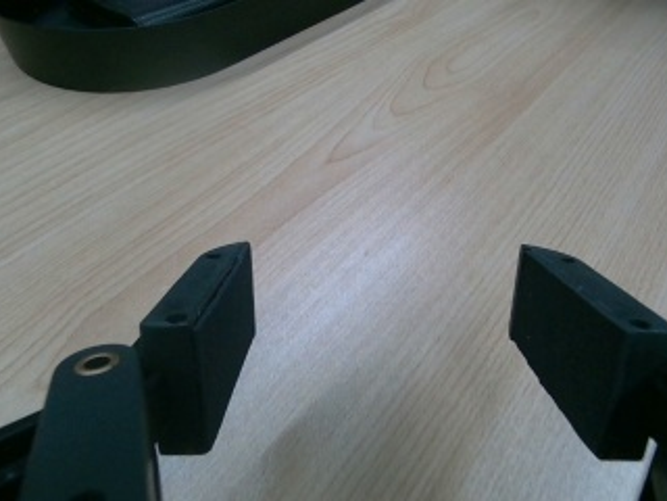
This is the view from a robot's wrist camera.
[request] What depth does the camera see pixel x=111, y=59 at in mm?
[reply] 214 mm
[request] What depth does the camera see pixel x=311, y=284 at in mm?
[reply] 149 mm
[request] What depth does the camera see pixel x=409, y=299 at in mm?
[reply] 145 mm
